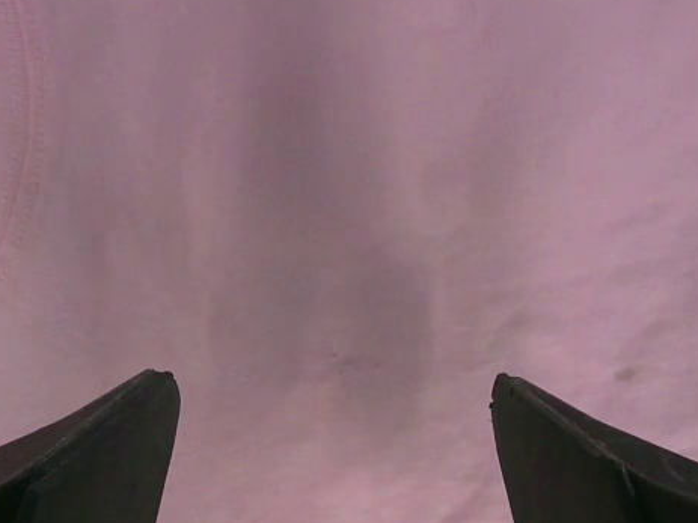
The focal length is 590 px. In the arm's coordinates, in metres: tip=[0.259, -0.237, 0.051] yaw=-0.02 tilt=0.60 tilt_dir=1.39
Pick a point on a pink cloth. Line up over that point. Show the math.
Pink cloth: pixel (342, 187)
Where the gripper would land: (321, 345)
Offset right in the picture: about 0.007 m
Offset up in the picture: about 0.047 m
Picture right, in the arm's axes = (cos(yaw), sin(yaw)) = (cos(-0.02), sin(-0.02)) = (1.000, -0.020)
Picture up, in the arm's axes = (-sin(yaw), cos(yaw)) = (0.020, 1.000)
Move = offset right * picture right + offset up * picture up = 0.007 * (1.000, -0.020) + 0.047 * (0.020, 1.000) = (0.008, 0.047) m
New position = tip + move = (0.259, -0.237) + (0.008, 0.047) = (0.267, -0.190) m
Distance to move = sqrt(0.008^2 + 0.047^2) = 0.048 m
Lined up before moving (within 0.02 m)? 0.048 >= 0.02, so no
